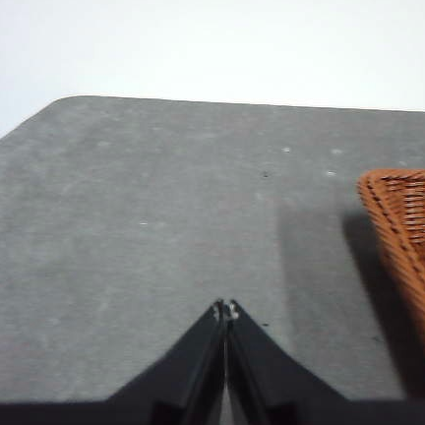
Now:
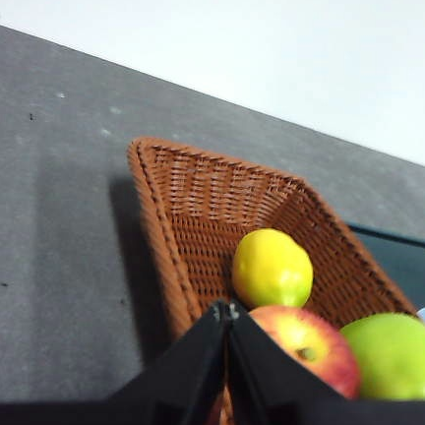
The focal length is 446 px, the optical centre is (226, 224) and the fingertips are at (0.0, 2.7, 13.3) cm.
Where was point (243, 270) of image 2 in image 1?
out of view
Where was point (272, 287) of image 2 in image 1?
out of view
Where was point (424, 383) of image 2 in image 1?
out of view
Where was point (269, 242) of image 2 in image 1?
out of view
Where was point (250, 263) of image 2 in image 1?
out of view
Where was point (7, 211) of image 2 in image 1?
[258, 259]
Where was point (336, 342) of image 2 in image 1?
out of view
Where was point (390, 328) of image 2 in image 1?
out of view
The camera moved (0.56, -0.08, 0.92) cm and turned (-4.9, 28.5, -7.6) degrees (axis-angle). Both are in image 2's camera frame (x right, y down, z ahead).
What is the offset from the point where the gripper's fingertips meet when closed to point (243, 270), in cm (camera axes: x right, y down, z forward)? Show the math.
In image 1: out of view, so can't triangulate
Depth by eye ≈ 31.6 cm
Right of the camera = (x − centre x) × depth ÷ focal length = (243 − 226) × 31.6 ÷ 446 = 1.2 cm
Down from the camera = (y − centre y) × depth ÷ focal length = (270 − 224) × 31.6 ÷ 446 = 3.3 cm
Offset = (right, down, depth) − fingertips = (1.2, 3.3, 31.6) − (0.0, 2.7, 13.3) = (1.2, 0.6, 18.3) cm
If I closed now, would that point be between the fingertips? no
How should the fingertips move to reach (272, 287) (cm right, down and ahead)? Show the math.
In image 1: out of view, so can't triangulate
Depth by eye ≈ 29.6 cm
Right of the camera = (x − centre x) × depth ÷ focal length = (272 − 226) × 29.6 ÷ 446 = 3.1 cm
Down from the camera = (y − centre y) × depth ÷ focal length = (287 − 224) × 29.6 ÷ 446 = 4.2 cm
Offset = (right, down, depth) − fingertips = (3.1, 4.2, 29.6) − (0.0, 2.7, 13.3) = (3.1, 1.5, 16.3) cm
If I closed now, would that point be between the fingertips? no
